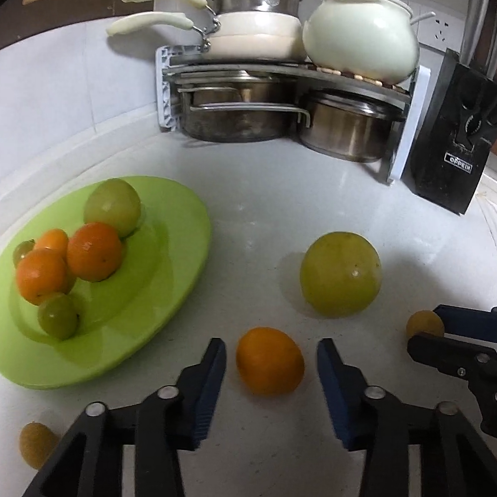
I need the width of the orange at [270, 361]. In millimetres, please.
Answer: ~32 millimetres.
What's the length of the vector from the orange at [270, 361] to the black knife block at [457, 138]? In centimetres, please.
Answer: ~33.6 centimetres.
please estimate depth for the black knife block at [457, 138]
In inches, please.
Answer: ~8.7 inches.
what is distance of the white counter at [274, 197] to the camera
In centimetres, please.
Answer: ~24.7 centimetres.
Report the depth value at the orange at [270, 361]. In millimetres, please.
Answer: ~110 millimetres.
